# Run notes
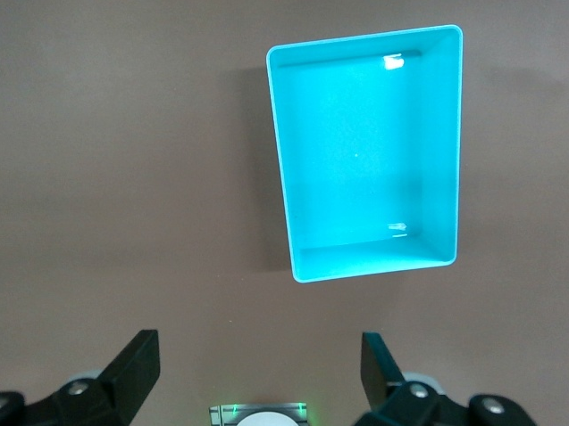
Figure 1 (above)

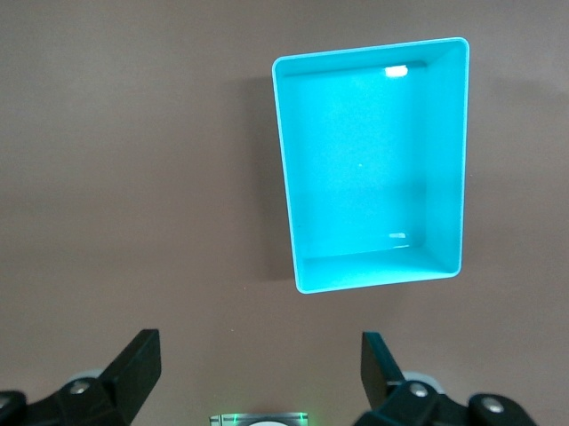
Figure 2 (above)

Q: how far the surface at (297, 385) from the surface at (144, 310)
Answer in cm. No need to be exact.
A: Approx. 32 centimeters.
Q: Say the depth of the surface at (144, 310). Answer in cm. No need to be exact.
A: Approx. 61 centimeters.
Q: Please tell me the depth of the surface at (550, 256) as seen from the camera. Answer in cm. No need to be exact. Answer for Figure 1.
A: Approx. 61 centimeters.
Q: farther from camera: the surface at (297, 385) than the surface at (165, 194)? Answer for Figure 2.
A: Yes.
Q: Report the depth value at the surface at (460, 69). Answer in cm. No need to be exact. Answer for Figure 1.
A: Approx. 42 centimeters.
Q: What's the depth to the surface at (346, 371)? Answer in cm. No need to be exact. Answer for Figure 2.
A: Approx. 66 centimeters.
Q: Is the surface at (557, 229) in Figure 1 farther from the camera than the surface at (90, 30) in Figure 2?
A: Yes.
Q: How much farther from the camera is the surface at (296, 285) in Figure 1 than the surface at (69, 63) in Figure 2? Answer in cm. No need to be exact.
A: 12 centimeters.
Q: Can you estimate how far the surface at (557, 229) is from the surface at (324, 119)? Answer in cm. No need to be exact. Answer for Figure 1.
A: Approx. 45 centimeters.
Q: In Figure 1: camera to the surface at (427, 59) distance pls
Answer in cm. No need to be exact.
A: Approx. 49 centimeters.
